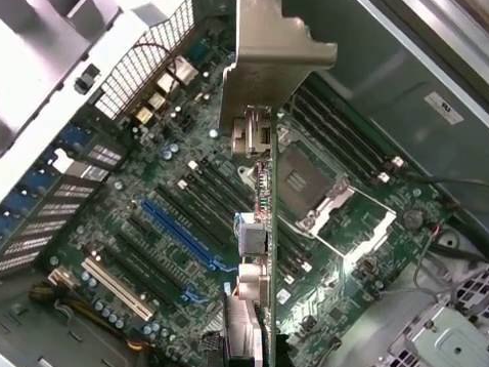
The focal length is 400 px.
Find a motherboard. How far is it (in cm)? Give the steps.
Location: (148, 252)
Edge pixels: (122, 120), (352, 323)
Size in the image = √((352 − 122)² + (323 − 120)²) = 307 px
Real size ≈ 30.2 cm
Depth = focal length × real size / size in the image = 400 × 30.2 / 307 = 39.3 cm
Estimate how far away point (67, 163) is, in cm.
29.2
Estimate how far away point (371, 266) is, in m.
0.40
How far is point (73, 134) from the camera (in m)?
0.28
